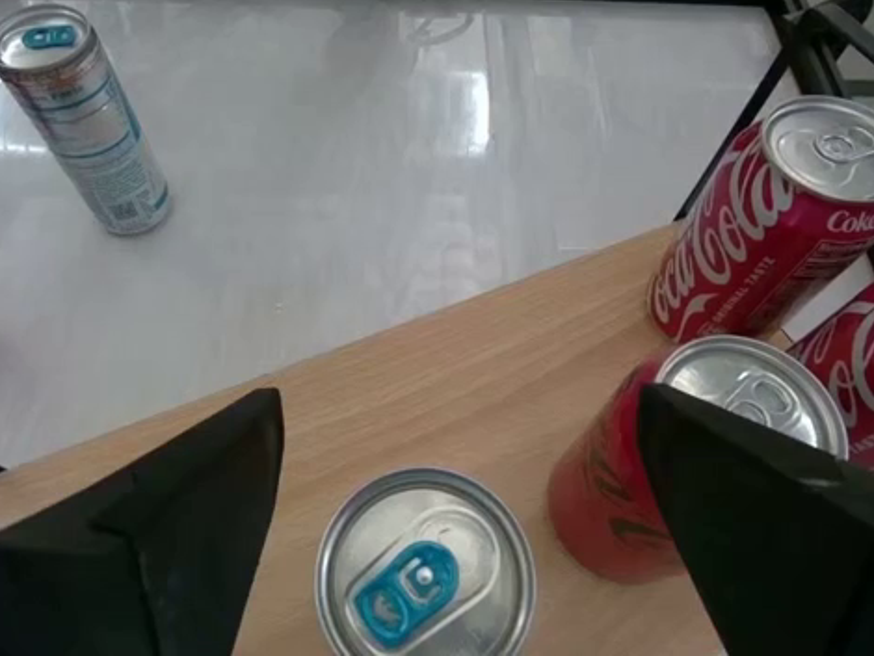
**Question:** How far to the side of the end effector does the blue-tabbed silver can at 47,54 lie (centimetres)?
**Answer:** 18.8 centimetres to the left

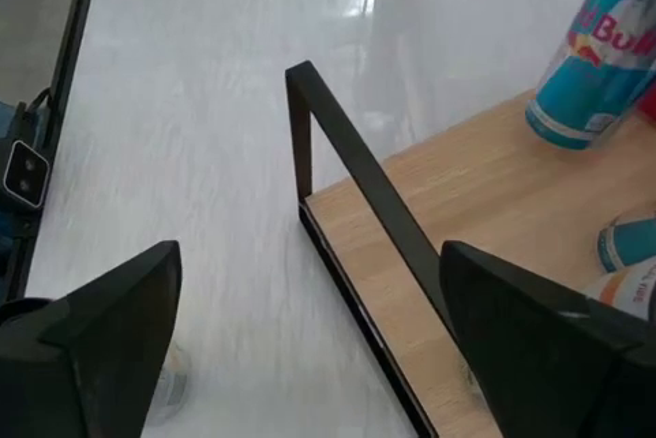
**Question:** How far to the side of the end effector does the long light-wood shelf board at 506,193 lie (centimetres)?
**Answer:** 14.1 centimetres to the right

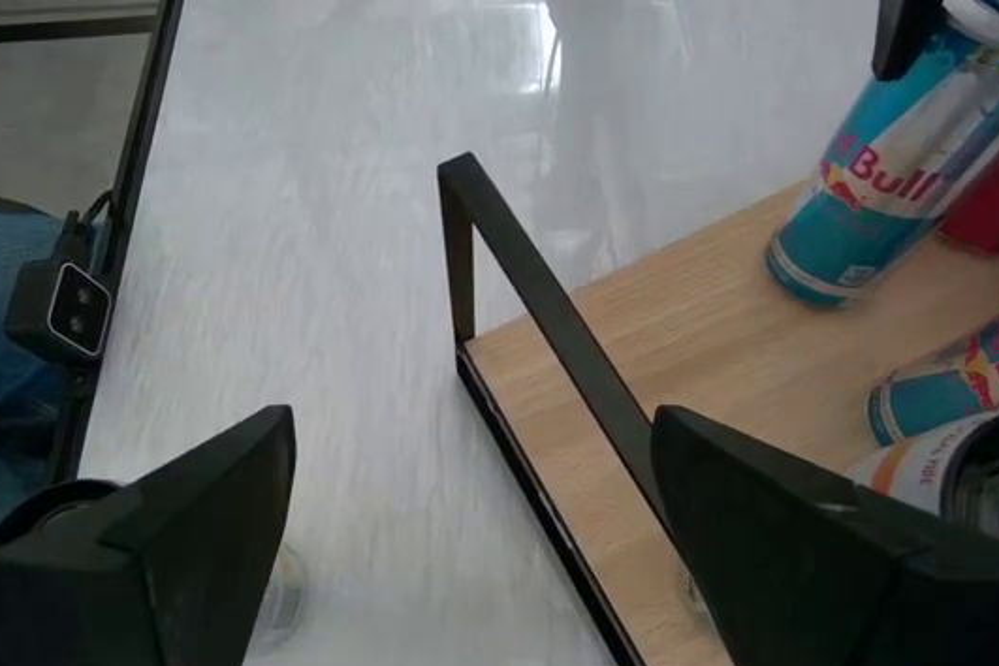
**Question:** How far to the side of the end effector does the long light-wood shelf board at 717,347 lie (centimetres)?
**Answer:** 12.8 centimetres to the right

